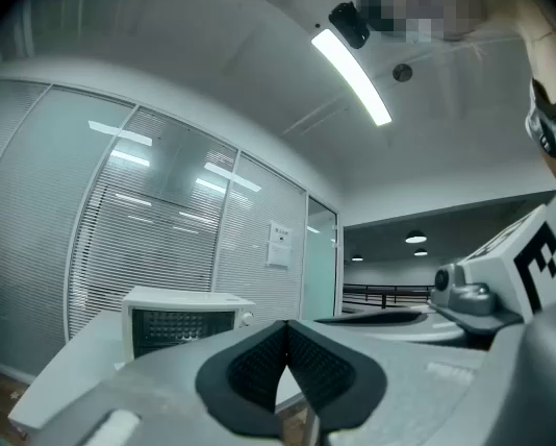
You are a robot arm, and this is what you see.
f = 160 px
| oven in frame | yes |
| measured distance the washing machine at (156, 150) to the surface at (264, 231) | not in this picture |
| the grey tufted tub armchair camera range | no grey tufted tub armchair in view |
